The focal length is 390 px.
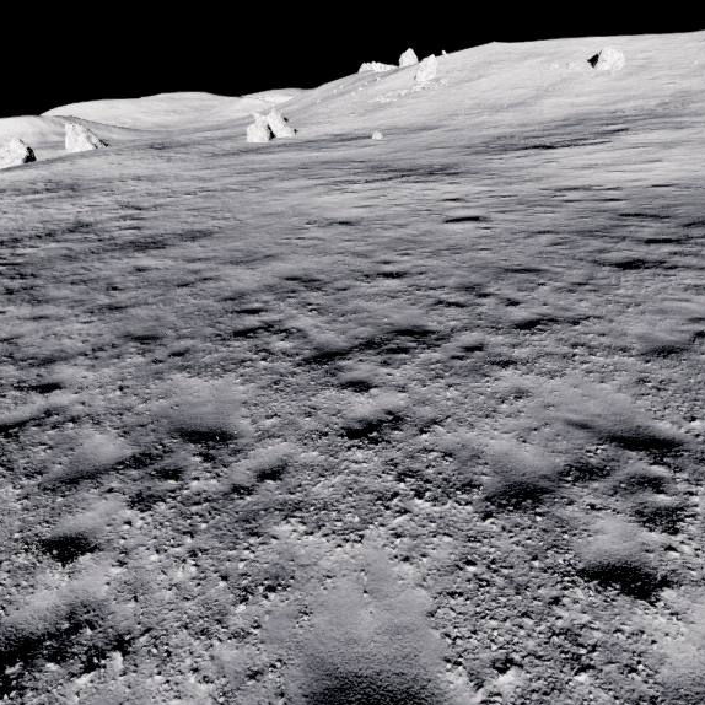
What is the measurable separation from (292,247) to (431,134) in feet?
101

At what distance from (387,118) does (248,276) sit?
46514 millimetres

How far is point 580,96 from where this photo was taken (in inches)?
1638

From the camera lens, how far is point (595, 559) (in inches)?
148

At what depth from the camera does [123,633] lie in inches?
148

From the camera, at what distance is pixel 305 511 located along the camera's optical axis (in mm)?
4607

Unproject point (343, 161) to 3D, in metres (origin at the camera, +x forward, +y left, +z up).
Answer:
(29.17, 0.65, 14.29)

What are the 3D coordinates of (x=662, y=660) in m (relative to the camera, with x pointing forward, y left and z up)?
(3.06, -2.45, -2.43)

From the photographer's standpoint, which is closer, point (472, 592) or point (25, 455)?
point (472, 592)

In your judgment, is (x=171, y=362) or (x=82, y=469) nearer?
(x=82, y=469)

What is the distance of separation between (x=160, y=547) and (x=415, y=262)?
8989 millimetres

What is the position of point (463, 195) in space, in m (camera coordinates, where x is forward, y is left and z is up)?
(16.99, -4.91, 6.90)

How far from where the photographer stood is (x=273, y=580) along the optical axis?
399 cm

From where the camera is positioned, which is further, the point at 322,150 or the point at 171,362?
the point at 322,150

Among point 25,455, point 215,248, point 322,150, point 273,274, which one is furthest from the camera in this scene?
point 322,150

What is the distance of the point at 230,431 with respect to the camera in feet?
19.4

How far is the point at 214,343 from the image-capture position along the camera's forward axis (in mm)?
8287

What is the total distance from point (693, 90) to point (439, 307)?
160ft

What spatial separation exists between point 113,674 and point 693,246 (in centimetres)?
1383

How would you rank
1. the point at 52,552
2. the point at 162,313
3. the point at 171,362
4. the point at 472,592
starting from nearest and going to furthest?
the point at 472,592 < the point at 52,552 < the point at 171,362 < the point at 162,313

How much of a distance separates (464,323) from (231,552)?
5.71m

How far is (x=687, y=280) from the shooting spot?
833 centimetres

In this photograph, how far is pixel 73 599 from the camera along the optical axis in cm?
408
